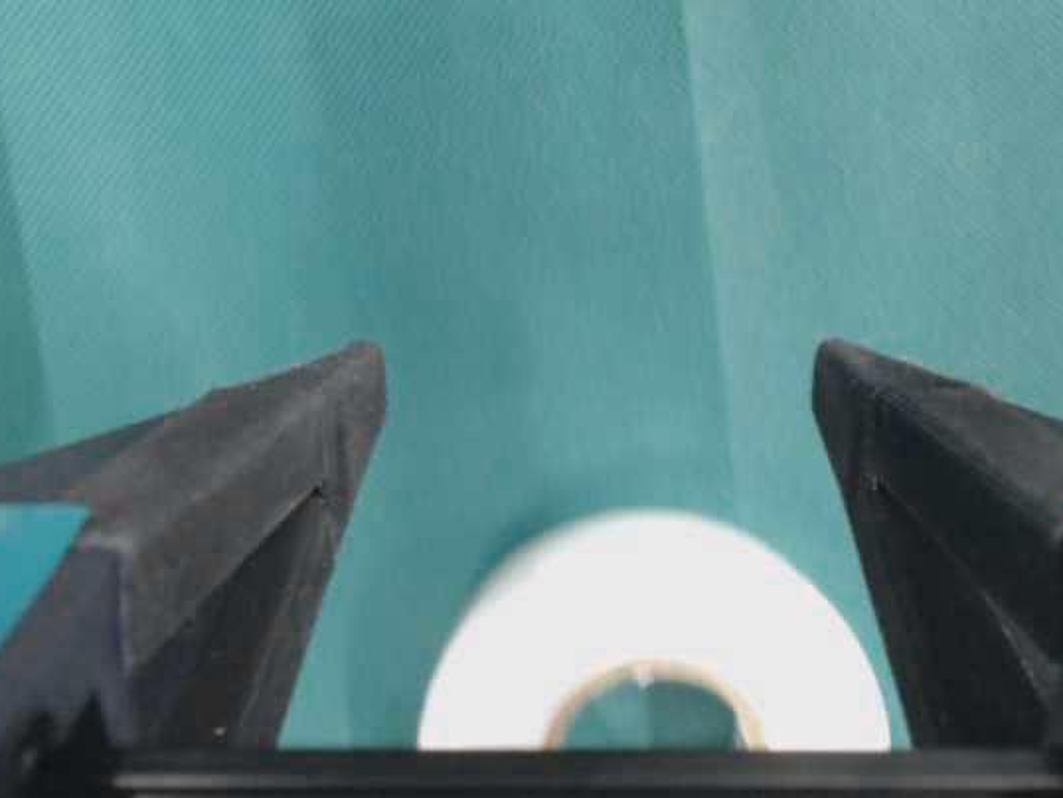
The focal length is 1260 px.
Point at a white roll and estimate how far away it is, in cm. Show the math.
Pixel: (653, 646)
Edge pixels: (459, 629), (851, 631)
Size in pixels = √((851 − 459)² + (631 − 629)²) = 392 px
True size ≈ 6.2 cm
Distance = focal length × true size ÷ size in pixels = 1260 × 6.2 ÷ 392 = 19.9 cm
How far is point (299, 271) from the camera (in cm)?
21.4
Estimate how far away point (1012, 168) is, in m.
0.215
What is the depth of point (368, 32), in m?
0.212
